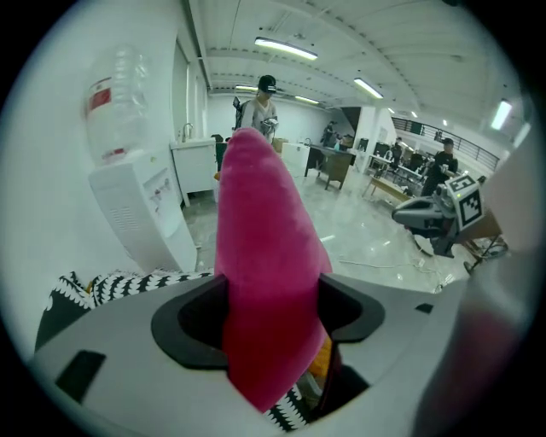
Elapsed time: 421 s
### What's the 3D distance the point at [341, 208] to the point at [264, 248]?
Around 197.3 centimeters, point to point.

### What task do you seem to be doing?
Gripping a soft pink plush object

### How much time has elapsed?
421 s

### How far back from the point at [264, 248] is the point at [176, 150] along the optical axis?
The point at [176, 150] sits 102.8 centimeters further back.

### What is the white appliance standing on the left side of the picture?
A water dispenser

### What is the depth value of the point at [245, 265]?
That's 7.6 centimeters.

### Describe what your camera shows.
A gripper holds a soft pink plush object in front of the camera, in a bright white room with a water dispenser on the left, desks, and several people in the background.

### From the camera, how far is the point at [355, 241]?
Its depth is about 119.6 centimeters.

